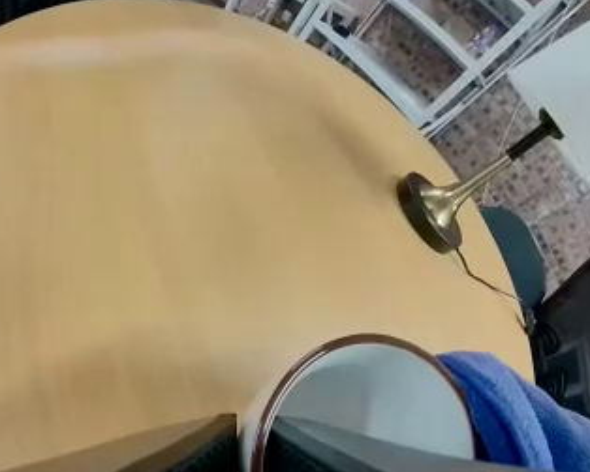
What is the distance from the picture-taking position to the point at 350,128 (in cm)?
44.9

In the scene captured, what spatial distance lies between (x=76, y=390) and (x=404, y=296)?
0.30m

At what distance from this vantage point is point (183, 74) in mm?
287

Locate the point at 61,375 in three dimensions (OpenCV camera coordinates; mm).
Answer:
(-112, 65, 98)

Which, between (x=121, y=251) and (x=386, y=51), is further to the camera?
(x=386, y=51)

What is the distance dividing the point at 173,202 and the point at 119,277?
71mm

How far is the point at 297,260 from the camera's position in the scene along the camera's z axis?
0.758 ft

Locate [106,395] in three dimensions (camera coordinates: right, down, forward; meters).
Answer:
(-0.092, 0.077, 0.106)

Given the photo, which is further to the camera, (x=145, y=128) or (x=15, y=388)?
(x=145, y=128)

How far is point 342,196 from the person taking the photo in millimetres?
324

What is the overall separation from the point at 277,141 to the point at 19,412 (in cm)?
31.3

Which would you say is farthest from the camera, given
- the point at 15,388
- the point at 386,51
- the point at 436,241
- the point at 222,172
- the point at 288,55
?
the point at 386,51

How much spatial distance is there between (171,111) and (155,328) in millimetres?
200

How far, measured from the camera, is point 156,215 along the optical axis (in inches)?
7.02

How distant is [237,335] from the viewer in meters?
0.17

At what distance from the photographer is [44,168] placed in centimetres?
14.6

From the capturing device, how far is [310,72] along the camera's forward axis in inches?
19.97
